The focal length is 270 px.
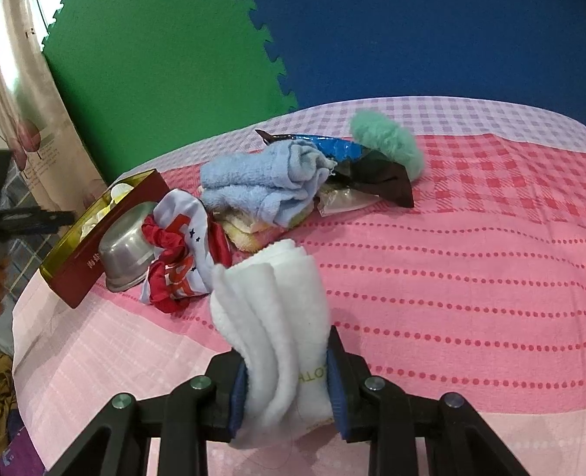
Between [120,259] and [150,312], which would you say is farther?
[120,259]

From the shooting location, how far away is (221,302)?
0.313ft

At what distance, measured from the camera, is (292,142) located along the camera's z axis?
169 mm

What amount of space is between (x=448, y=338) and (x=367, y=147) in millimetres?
141

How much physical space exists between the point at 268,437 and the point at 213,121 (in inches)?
24.18

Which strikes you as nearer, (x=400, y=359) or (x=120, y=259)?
(x=400, y=359)

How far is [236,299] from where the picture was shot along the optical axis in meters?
0.096

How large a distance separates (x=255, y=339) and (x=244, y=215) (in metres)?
0.116

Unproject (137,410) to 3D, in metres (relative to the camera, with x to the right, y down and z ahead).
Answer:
(-0.046, 0.050, 0.057)

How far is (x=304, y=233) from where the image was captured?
0.203 meters

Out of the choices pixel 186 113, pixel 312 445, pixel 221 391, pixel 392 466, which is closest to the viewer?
pixel 392 466

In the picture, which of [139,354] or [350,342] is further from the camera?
[139,354]

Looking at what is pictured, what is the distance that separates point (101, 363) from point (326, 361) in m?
0.194

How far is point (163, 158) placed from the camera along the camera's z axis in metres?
0.623

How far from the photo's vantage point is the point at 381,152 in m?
0.179

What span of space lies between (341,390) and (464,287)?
100 mm

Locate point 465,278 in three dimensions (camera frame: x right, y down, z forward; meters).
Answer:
(0.099, 0.021, 0.129)

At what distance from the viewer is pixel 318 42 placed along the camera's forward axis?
1.227 feet

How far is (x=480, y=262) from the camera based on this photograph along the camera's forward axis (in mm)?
132

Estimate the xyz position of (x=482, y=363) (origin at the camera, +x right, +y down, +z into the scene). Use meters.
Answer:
(0.089, 0.056, 0.092)

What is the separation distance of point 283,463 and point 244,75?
1.892ft

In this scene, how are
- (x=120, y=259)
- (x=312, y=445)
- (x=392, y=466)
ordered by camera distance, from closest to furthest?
(x=392, y=466) < (x=312, y=445) < (x=120, y=259)

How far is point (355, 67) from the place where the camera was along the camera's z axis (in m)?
0.384
